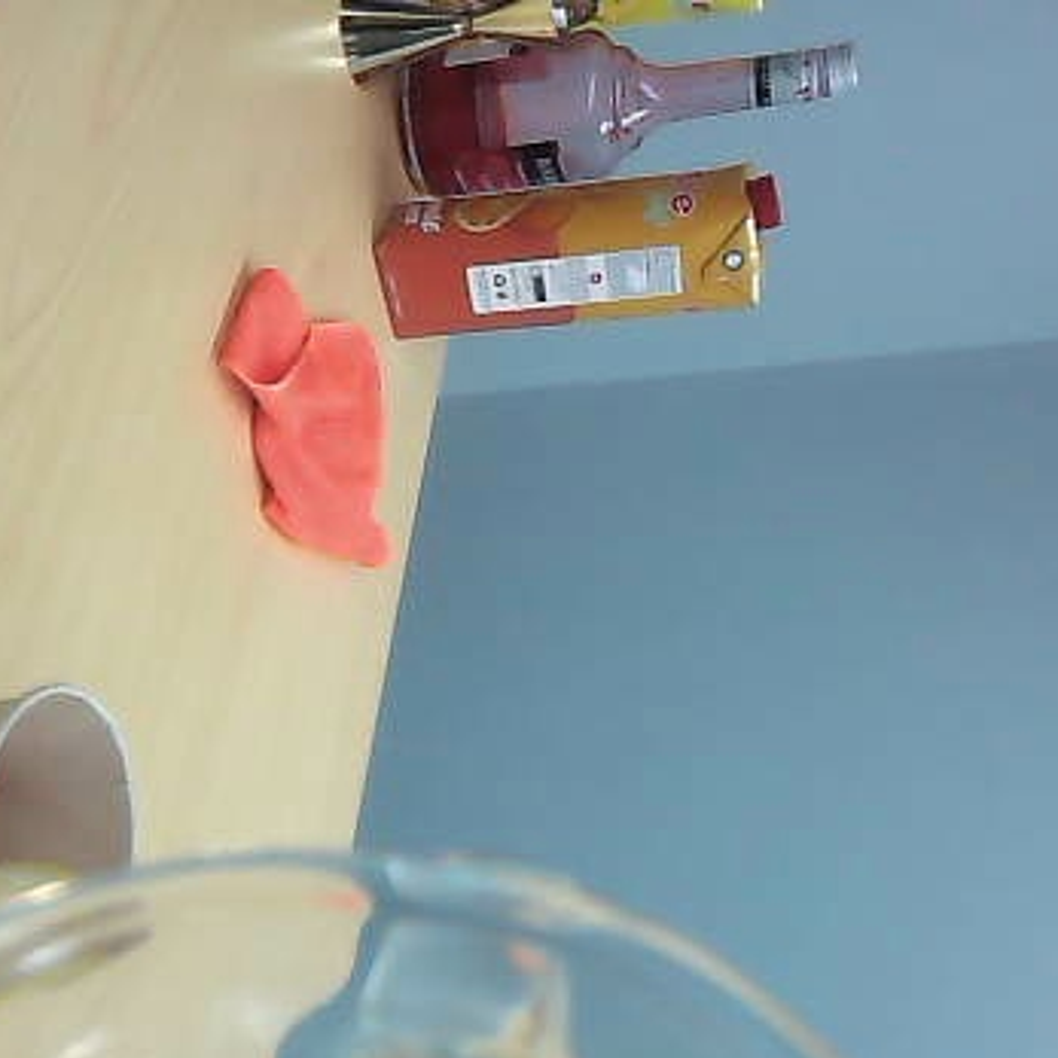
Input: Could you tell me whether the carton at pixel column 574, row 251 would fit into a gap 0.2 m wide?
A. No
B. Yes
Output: B.
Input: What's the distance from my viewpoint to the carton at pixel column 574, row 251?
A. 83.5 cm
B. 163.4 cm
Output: A.
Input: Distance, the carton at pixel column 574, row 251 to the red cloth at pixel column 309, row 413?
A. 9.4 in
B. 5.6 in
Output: A.
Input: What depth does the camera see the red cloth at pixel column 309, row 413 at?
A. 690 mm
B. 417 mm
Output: A.
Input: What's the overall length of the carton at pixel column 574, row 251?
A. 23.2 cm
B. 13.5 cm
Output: A.
